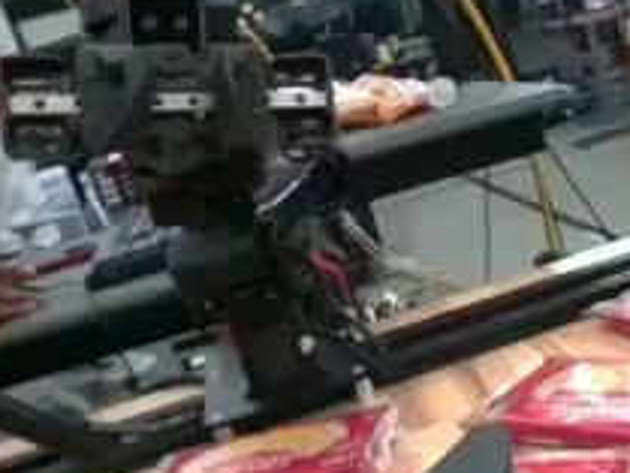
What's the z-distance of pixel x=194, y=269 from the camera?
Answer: The depth is 72.7 centimeters.
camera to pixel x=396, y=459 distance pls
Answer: Somewhere near 62.2 centimeters.
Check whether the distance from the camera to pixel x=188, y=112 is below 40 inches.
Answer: Yes
